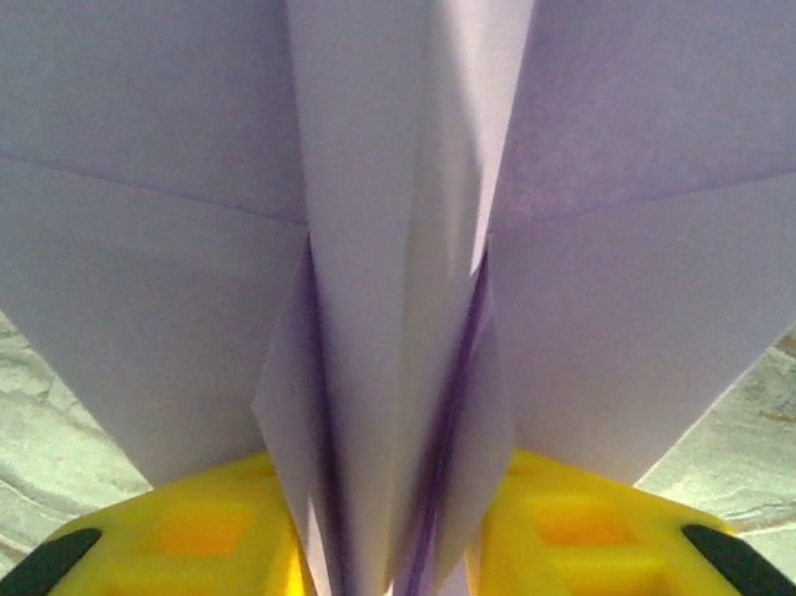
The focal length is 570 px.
how far sideways is the paper plane @ (125, 97) from the tool tip
[millimetres] Roughly is fine. Tell me briefly.
Close to 40 mm left.
Is moving up or moving down in the wrist cam view what aims the gripper at the paper plane @ (125, 97)? Tell me briefly.
In the picture, up.
How much more forward travel do the fingers need to be level with the paper plane @ (125, 97), in millimetres? Roughly is fine. Tell me briefly.
The paper plane @ (125, 97): 17 mm.
